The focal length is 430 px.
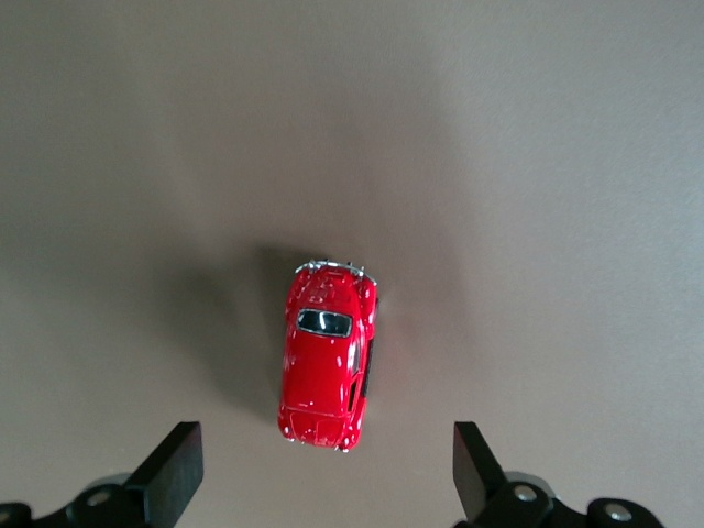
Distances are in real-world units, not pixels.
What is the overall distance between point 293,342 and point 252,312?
1.67 inches

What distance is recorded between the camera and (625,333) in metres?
0.206

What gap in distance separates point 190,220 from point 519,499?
7.41 inches

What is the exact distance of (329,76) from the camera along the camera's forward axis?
186 mm

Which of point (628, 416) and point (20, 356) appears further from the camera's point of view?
point (20, 356)

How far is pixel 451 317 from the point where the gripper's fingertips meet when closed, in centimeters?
8.7

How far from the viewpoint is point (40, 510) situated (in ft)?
1.015

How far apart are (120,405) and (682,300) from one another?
12.46 inches

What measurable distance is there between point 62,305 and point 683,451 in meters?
0.353

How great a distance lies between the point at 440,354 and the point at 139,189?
17.7cm

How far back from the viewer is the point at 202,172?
209 mm

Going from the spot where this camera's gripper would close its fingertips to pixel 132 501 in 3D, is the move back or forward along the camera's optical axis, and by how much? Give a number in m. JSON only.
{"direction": "back", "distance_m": 0.057}

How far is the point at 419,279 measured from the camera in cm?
21.2

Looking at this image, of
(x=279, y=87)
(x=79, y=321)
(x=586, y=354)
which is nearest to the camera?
(x=279, y=87)

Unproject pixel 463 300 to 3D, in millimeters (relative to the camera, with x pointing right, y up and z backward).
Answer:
(54, -16, -213)

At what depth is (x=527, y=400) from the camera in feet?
0.741

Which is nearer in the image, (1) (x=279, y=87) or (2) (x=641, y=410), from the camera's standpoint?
(1) (x=279, y=87)

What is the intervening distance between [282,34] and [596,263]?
17.5cm

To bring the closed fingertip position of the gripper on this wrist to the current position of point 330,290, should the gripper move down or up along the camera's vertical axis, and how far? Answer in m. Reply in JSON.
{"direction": "up", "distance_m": 0.052}

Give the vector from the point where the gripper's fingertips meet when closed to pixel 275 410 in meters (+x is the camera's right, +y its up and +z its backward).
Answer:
(-0.037, -0.022, -0.088)

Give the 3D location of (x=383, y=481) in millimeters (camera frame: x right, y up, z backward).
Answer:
(17, -129, -258)

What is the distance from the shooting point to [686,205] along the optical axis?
18.3 cm

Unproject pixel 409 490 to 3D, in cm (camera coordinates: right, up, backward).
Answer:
(3.3, -13.5, -25.8)

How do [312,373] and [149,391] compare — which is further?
[149,391]

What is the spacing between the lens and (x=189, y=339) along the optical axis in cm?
24.3

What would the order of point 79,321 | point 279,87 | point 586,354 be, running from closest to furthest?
point 279,87 → point 586,354 → point 79,321

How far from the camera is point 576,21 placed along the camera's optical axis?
0.167m
